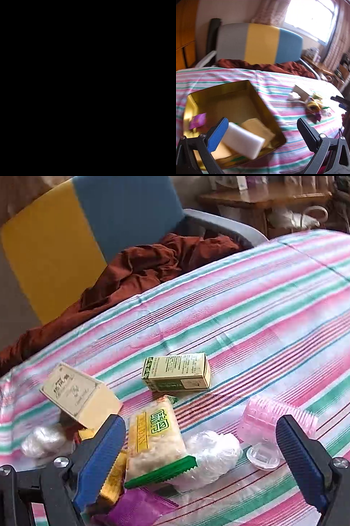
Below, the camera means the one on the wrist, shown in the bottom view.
At full length, the green box at (176, 371) measures close to 2.9 inches.
For the green box at (176, 371), the width is 1.6 inches.
Of the two, the green box at (176, 371) and the snack pack at (154, 439), the farther is the green box.
Comparing the pink ribbed cup at (263, 420) and the cream box at (79, 395), the more distant object is the cream box.
